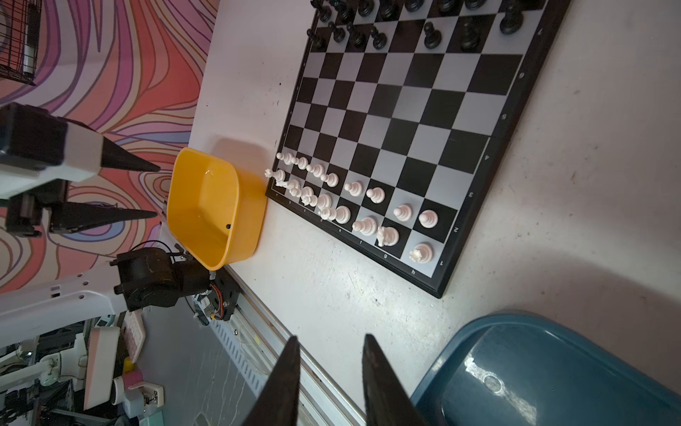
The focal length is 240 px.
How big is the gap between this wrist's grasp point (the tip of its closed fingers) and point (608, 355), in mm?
159

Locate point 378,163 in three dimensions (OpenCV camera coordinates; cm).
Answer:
(5.6, -5.1, 26.7)

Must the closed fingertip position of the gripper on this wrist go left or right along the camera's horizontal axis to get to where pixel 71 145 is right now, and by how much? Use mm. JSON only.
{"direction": "left", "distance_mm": 176}

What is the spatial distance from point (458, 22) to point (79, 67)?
0.678 metres

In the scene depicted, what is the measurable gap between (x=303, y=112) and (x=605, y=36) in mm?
294

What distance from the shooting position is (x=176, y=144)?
2.096 ft

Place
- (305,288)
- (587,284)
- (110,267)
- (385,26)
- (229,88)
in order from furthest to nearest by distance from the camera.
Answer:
(229,88) > (110,267) > (305,288) > (385,26) > (587,284)

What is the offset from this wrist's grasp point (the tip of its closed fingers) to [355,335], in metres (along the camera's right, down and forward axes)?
(0.035, 0.091, 0.197)

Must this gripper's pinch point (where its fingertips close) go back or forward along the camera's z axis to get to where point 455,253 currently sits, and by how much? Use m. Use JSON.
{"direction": "forward", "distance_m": 0.123}

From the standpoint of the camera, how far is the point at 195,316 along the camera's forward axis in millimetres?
521

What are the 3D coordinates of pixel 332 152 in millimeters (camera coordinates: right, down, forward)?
(6, -72, 307)

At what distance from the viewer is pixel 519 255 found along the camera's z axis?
0.202 meters

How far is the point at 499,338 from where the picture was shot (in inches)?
8.04

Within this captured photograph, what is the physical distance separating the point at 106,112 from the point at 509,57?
726 mm

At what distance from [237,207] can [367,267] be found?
0.653ft

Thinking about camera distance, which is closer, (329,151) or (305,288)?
(329,151)

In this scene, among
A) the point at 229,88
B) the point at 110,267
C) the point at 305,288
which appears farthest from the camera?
the point at 229,88

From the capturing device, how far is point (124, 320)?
75.1 centimetres

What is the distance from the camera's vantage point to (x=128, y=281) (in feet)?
1.214

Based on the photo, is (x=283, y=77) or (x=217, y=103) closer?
(x=283, y=77)

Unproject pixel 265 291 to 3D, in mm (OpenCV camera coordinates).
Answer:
(-103, 124, 396)

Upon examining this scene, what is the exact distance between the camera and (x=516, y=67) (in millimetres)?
198

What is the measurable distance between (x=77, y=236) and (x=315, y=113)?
65.6cm

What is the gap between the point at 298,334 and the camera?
0.347 meters

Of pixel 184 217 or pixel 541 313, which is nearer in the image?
pixel 541 313

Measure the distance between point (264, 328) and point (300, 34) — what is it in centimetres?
44.6

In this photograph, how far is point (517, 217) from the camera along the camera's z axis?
204mm
